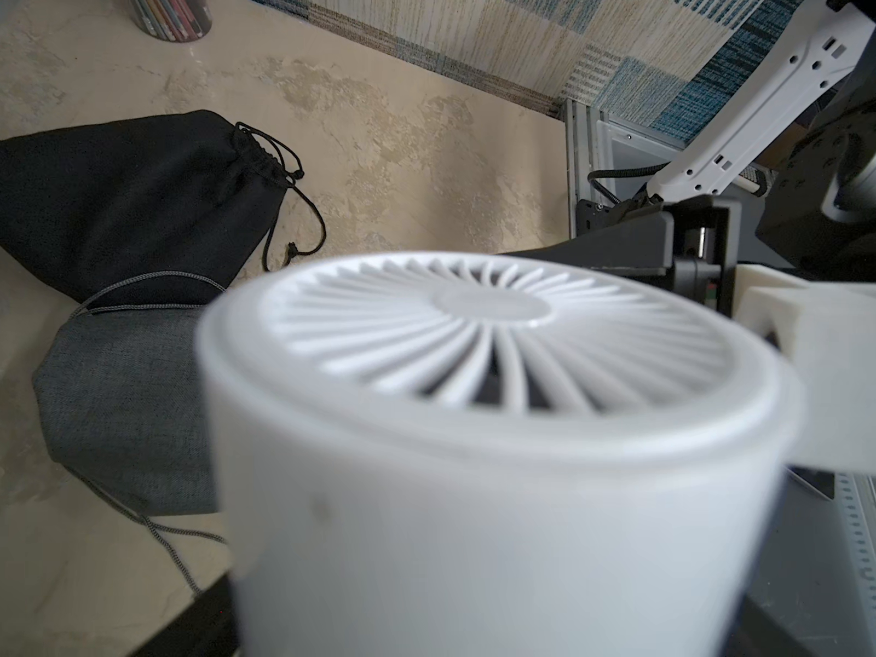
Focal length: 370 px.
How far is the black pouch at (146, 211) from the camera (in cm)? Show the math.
Physical span ≈ 13.0 cm
Edge pixels: (135, 119), (154, 271)
Span in the image = √((154 − 135)² + (271 − 119)²) = 153 px
Distance = focal length × physical span / span in the image = 370 × 13.0 / 153 = 31.4 cm
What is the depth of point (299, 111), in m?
0.48
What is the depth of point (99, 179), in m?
0.30
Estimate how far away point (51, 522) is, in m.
0.29
